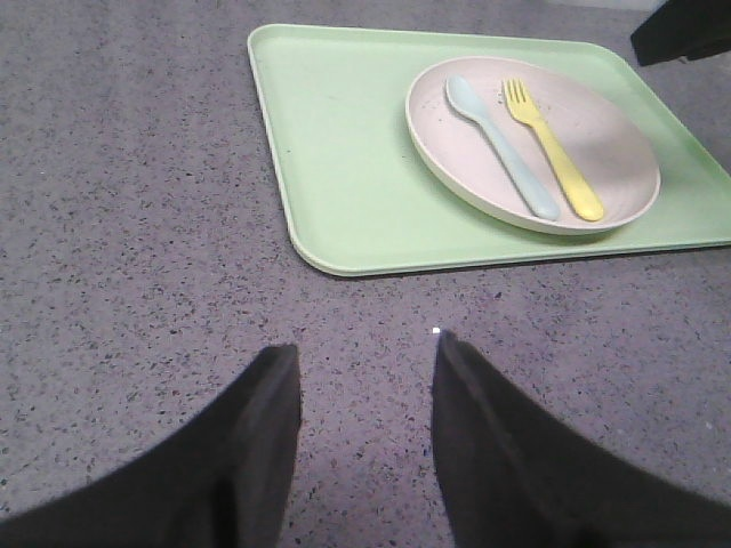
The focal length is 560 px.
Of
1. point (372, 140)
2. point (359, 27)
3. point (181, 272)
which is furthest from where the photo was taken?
point (359, 27)

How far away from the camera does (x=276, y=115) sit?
42.1 cm

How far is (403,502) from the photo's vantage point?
0.855 ft

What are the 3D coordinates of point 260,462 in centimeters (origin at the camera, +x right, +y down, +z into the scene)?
(-1.6, 3.3, 8.6)

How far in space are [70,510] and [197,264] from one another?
268 millimetres

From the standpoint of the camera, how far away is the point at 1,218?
0.315 meters

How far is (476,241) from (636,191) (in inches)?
5.62

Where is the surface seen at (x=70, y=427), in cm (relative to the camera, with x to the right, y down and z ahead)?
(-13.3, 8.0, 25.3)

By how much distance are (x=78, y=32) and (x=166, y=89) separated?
3.69 inches

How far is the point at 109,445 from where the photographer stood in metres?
0.251

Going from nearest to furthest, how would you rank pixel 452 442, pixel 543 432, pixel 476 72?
pixel 543 432 < pixel 452 442 < pixel 476 72

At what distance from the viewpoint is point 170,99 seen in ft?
1.346

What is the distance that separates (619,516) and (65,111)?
1.353ft

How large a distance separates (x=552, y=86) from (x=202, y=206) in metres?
0.321

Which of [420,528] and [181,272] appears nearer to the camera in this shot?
[420,528]

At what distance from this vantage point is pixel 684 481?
0.974ft

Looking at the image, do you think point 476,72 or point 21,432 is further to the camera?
point 476,72

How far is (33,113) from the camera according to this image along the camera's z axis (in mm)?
373

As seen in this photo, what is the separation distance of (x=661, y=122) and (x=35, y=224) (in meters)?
0.517

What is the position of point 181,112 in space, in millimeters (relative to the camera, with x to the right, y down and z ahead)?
(-133, -98, 403)

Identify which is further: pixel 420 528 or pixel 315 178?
pixel 315 178

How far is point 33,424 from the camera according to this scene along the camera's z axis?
0.822 ft

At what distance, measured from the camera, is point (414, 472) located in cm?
27.1
